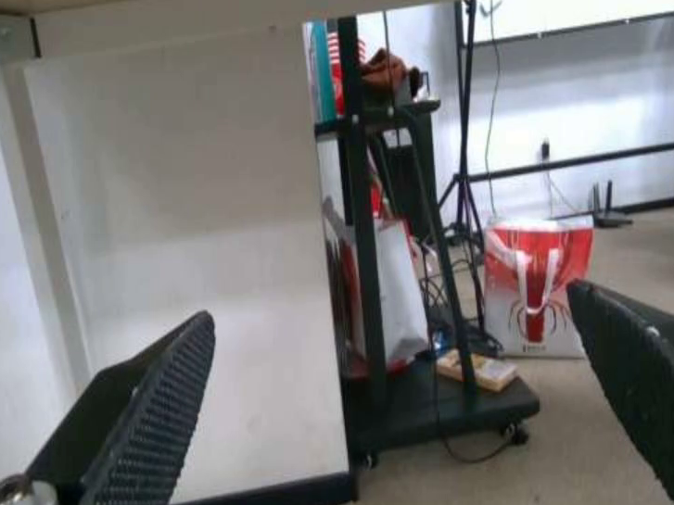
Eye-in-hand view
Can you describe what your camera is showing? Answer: My two dark ridged gripper fingers frame a view of a room with a large white panel on the left, a black wheeled stand holding various items in the middle, and a bag with a red lobster-like picture on the floor behind it.
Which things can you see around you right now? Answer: I can see a white panel, a black wheeled stand, a red-and-white bag, a black tripod-like stand, cables and a small yellowish box.
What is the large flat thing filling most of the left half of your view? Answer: It is a plain white panel with a dark strip along its bottom edge.
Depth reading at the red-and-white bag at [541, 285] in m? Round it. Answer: 1.2 m
